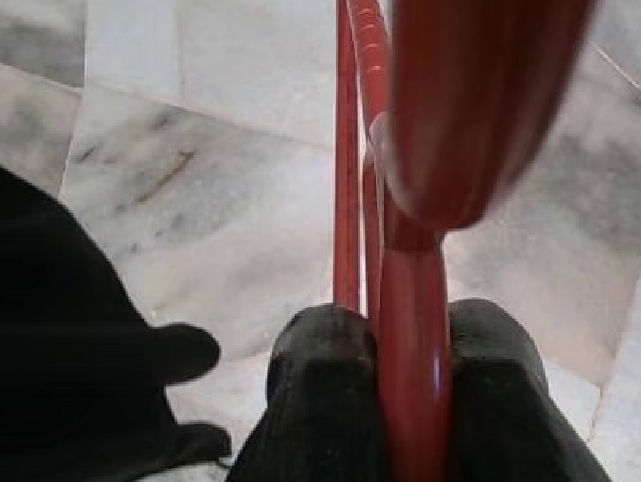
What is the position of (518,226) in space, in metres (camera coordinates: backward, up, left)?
(-0.676, 0.014, -0.211)

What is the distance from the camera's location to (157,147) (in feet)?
2.519

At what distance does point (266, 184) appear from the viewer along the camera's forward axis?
73.8 centimetres

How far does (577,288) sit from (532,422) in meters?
0.637

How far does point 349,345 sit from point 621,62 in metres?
0.752

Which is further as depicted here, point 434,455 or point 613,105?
point 613,105

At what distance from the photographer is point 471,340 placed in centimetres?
7.6

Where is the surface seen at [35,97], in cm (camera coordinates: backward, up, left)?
(-81.1, 17.2, 34.3)

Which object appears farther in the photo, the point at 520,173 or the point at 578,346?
the point at 578,346

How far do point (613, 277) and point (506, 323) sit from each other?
63.4 cm

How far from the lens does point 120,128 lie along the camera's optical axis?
2.564 feet

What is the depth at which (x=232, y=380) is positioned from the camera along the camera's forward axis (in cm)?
68.5

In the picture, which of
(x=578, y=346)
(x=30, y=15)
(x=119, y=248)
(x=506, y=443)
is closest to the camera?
(x=506, y=443)

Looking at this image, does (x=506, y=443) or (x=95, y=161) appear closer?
(x=506, y=443)

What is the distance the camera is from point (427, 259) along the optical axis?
73 mm

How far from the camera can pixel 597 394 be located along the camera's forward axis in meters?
0.621

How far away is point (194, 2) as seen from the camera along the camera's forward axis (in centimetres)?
81.2

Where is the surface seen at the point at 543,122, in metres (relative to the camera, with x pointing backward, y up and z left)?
(-0.067, 0.012, -0.023)

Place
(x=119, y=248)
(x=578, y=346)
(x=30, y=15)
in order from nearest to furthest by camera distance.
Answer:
(x=578, y=346) < (x=119, y=248) < (x=30, y=15)

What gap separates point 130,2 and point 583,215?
0.595 m

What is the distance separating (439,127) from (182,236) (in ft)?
2.260

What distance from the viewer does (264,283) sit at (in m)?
0.708
